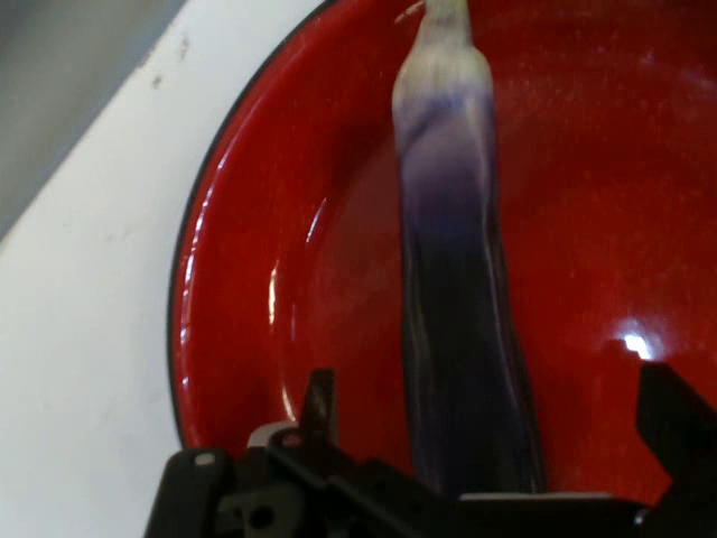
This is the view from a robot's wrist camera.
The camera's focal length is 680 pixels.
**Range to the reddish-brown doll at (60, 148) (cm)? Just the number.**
No reddish-brown doll in this image

**Find the distance between the eggplant at (461, 336) and the camera. (in cm) Just the number.**
20.3

**How far does the camera sit from pixel (305, 204) (cm)? Just the number.**
23.7

**So how far away from us is pixel (241, 392) in this picture (cm)? Just the number.**
22.8

